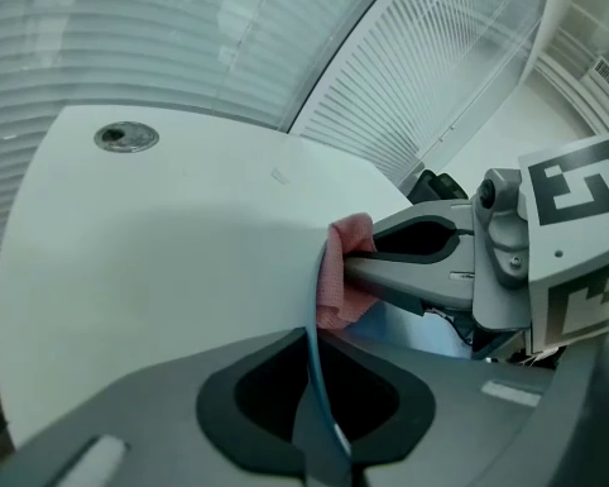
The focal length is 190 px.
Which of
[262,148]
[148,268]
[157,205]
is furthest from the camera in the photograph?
[262,148]

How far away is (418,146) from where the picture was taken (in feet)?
2.886

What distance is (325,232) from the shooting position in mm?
211

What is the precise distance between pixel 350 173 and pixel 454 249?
13.86 inches

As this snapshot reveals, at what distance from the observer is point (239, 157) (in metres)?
0.213

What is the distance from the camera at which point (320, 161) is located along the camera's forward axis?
0.352m

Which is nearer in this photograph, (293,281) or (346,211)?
(293,281)

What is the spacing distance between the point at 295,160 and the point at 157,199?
0.727ft

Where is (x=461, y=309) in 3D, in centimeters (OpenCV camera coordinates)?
(8.1, 3.5, 7.9)

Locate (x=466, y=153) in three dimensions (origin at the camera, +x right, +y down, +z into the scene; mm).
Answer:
(1792, -985, 1586)

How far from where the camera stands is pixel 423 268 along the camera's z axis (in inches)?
4.00

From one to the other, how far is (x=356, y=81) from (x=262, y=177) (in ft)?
1.188

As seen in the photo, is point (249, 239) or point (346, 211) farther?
point (346, 211)

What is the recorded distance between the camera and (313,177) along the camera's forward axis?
28.7 centimetres

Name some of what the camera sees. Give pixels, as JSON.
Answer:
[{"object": "cloth", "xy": [339, 282]}]

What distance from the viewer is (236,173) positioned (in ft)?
0.626

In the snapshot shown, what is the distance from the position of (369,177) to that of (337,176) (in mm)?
192

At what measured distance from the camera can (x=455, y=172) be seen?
5.616ft
